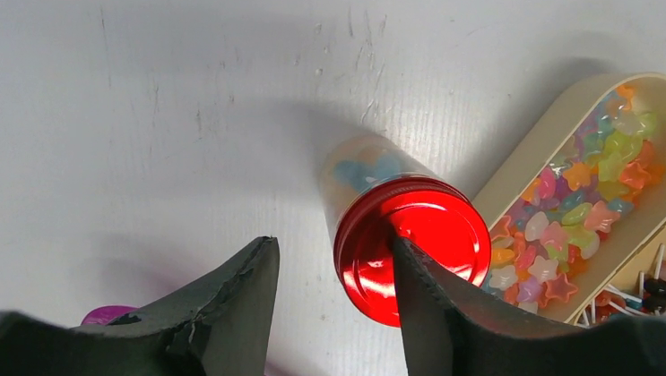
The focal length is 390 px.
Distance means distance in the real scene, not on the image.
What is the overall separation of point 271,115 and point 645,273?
324 mm

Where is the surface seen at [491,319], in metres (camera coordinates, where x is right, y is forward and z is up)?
(0.030, 0.072, -0.025)

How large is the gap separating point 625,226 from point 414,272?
242 millimetres

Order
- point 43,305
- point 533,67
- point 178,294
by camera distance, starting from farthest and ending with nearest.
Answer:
point 43,305 > point 533,67 > point 178,294

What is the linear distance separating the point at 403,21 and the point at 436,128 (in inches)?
2.84

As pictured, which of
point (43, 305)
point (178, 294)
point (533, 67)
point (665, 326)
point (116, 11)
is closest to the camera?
point (665, 326)

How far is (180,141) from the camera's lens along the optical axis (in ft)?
0.835

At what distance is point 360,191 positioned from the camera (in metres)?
0.166

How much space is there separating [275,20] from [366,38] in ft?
0.186

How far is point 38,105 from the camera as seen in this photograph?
24.1 cm

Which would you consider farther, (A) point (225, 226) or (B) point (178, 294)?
(A) point (225, 226)

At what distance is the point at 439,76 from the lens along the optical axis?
25.7 centimetres

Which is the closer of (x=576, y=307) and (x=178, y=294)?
(x=178, y=294)

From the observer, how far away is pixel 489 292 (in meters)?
0.272

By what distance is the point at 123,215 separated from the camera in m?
0.265

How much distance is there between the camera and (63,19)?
0.229 m

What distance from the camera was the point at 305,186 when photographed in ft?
0.885

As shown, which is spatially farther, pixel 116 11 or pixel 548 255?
pixel 548 255

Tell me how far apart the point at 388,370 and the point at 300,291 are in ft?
0.353

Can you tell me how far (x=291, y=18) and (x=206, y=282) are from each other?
0.627 ft

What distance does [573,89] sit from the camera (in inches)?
9.81

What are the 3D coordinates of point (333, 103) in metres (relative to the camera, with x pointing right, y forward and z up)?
(0.001, 0.256, 0.055)

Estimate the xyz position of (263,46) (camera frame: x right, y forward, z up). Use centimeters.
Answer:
(-4.3, 24.2, 8.7)
